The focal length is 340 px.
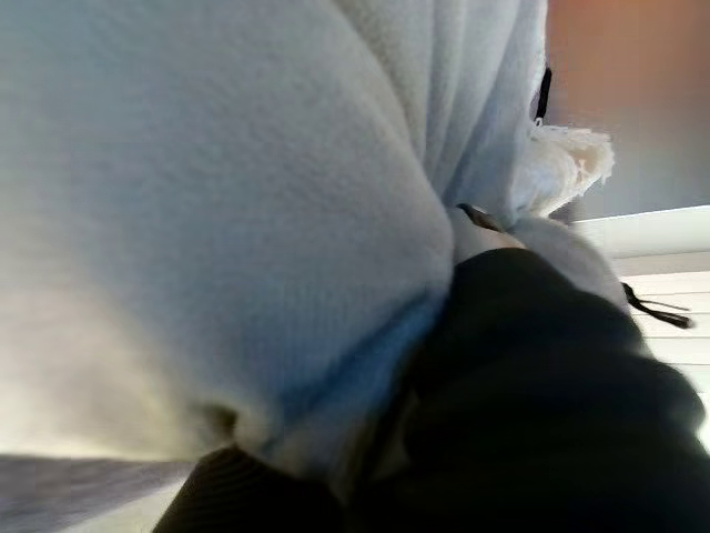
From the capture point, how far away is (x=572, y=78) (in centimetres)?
70.3

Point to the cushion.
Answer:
[190,222]

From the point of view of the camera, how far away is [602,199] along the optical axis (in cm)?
67.9

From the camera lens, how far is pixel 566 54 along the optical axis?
0.708 meters
